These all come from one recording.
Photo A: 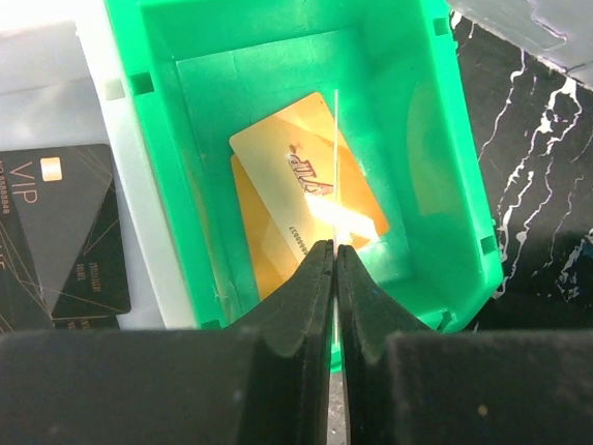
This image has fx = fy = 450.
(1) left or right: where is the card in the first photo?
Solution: left
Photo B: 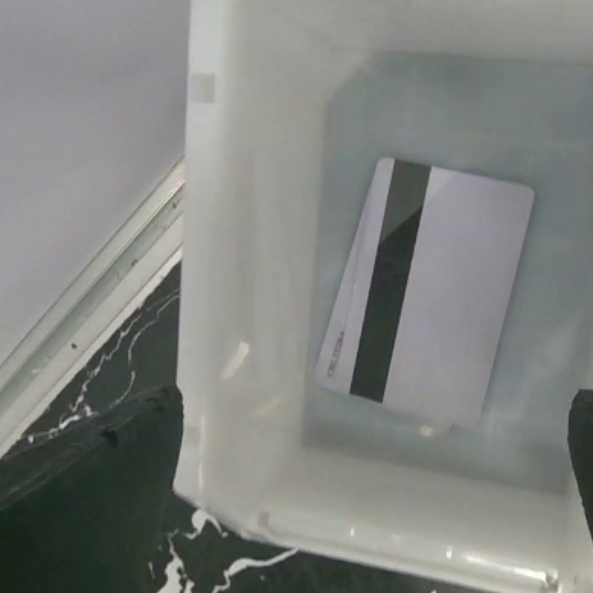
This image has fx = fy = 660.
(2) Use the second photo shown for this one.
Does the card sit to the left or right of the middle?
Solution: right
